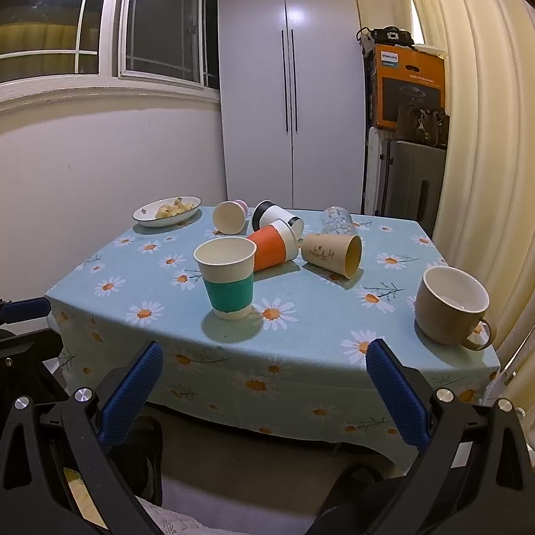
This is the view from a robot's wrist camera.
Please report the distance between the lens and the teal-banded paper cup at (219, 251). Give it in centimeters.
Roughly 32.8 cm.
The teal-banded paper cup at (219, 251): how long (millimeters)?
I make the teal-banded paper cup at (219, 251) about 106 mm.
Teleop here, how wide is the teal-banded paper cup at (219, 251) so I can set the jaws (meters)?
About 0.061 m, judging by the image.
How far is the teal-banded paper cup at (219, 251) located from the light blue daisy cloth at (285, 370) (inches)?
I'd say 6.8 in.
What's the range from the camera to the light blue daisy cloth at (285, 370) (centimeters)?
About 27.6 cm from the camera.
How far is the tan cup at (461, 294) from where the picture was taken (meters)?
Somewhere near 0.269 m.
